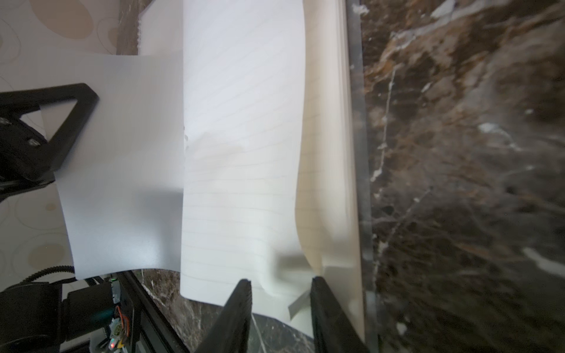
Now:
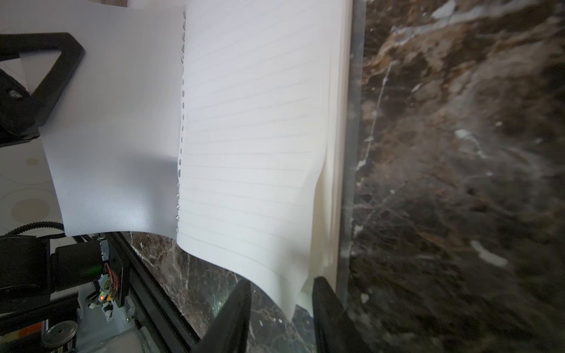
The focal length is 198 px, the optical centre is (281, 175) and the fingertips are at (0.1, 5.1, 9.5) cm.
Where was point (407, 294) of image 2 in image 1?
[453, 321]
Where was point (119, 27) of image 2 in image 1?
[129, 73]
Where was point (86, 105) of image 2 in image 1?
[97, 146]
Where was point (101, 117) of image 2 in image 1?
[111, 156]
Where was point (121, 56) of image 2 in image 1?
[130, 98]
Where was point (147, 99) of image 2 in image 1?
[154, 136]
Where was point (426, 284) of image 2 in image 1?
[476, 306]
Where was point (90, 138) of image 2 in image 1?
[100, 177]
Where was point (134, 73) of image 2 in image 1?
[141, 112]
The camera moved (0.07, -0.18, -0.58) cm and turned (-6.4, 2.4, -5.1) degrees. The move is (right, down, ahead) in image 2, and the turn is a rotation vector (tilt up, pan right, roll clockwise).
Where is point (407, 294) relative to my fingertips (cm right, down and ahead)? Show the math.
Same point in image 1: (453, 321)
Lens distortion: small
With the camera's turn undone = (453, 321) rotated by (6.4, -2.4, 5.1) degrees = (416, 298)
Shift in x = 416 - 407 = 9 px, too small to triangulate
Depth by eye ~ 8.2 cm
Right of the camera ~ 5.2 cm
Down from the camera ~ 4.6 cm
Offset = (right, down, depth) - fingertips = (5.2, 4.6, 8.2) - (0.1, 5.1, 9.5) = (5.1, -0.5, -1.3) cm
Would closing now pinch that exact spot? no
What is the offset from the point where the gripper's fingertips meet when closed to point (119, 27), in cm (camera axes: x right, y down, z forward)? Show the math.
Same point in image 1: (129, 73)
Lens distortion: small
With the camera's turn undone = (129, 73) rotated by (6.4, -2.4, 5.1) degrees = (115, 23)
Shift in x = 115 - 119 = -4 px, too small to triangulate
Depth by eye ~ 19.3 cm
Right of the camera ~ -15.9 cm
Down from the camera ~ -13.6 cm
Offset = (right, down, depth) - fingertips = (-15.9, -13.6, 19.3) - (0.1, 5.1, 9.5) = (-16.0, -18.7, 9.8) cm
Would closing now pinch that exact spot? no
